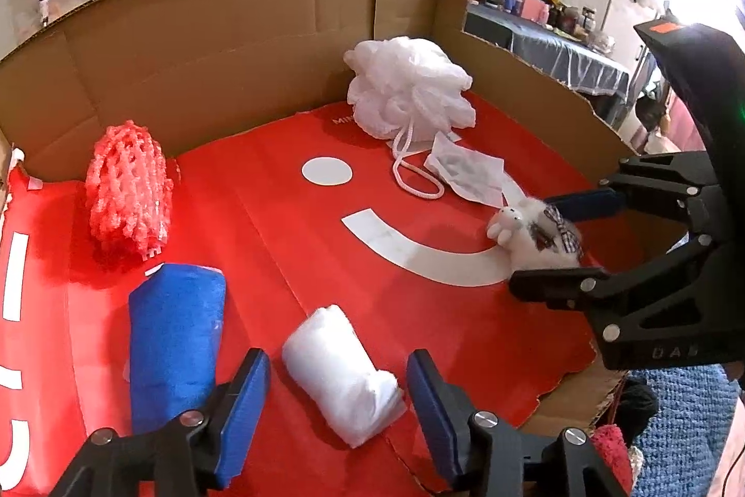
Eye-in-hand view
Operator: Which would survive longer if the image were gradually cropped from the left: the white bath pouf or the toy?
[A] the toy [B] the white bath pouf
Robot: A
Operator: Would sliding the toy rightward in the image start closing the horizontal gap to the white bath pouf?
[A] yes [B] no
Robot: B
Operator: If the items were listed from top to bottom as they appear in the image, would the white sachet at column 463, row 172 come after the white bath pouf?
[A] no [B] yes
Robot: B
